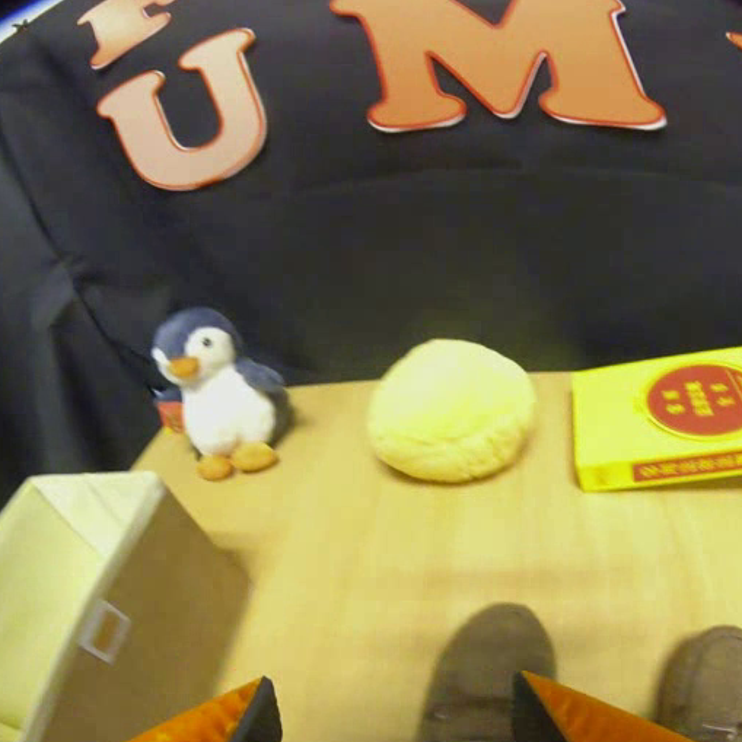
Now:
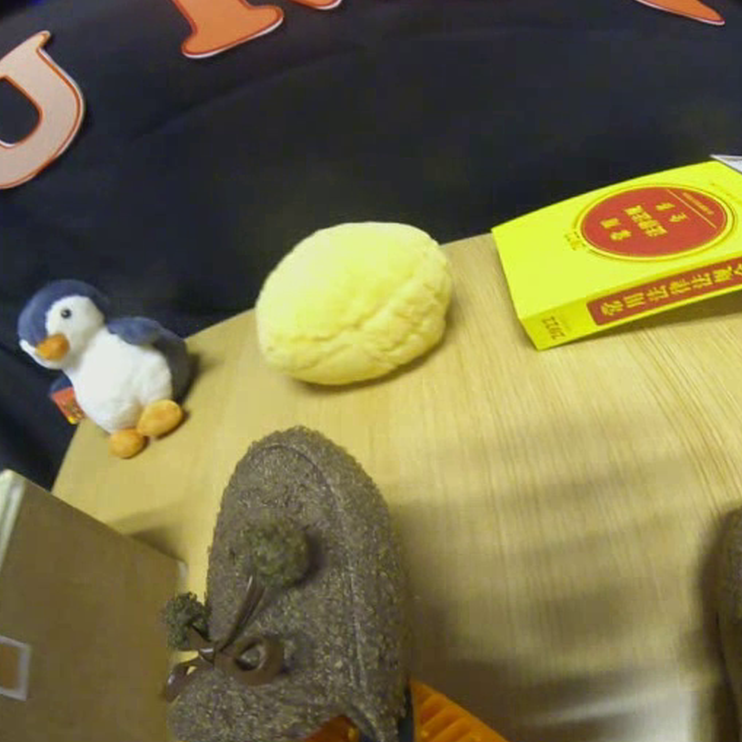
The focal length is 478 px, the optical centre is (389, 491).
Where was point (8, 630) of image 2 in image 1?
[118, 603]
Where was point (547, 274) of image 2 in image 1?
[607, 431]
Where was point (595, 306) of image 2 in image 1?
[637, 468]
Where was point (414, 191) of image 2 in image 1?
[522, 321]
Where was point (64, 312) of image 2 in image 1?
[205, 340]
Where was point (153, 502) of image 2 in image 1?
[229, 525]
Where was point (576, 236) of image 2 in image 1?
[640, 402]
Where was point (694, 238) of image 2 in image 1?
[731, 423]
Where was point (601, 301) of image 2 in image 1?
[643, 464]
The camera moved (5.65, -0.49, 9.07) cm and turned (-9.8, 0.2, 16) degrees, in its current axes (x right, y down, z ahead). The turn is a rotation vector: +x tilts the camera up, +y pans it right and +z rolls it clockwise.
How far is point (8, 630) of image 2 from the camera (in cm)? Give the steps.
In image 1: (118, 603)
Lens distortion: too large to triangulate
Depth by eye ≈ 18.8 cm
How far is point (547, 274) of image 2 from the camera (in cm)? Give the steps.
In image 1: (607, 431)
Lens distortion: too large to triangulate
Depth by eye ≈ 32.7 cm
